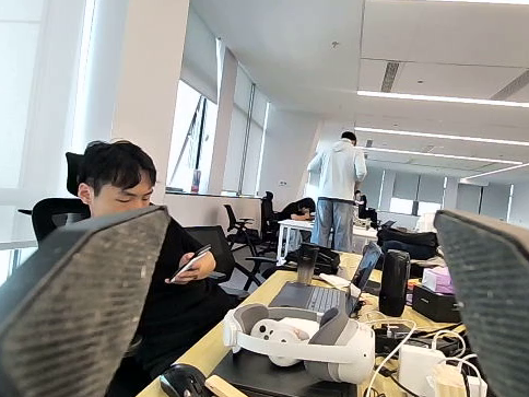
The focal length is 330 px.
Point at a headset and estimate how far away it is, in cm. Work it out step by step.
Pixel: (337, 352)
Edge pixels: (225, 332), (373, 349)
Apparent size = √((373 - 225)² + (349 - 332)²) = 149 px
True size ≈ 27.9 cm
Depth = focal length · true size / apparent size = 330 · 27.9 / 149 = 61.8 cm
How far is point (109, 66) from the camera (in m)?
1.367
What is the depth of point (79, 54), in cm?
137.3
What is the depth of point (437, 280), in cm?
121.5
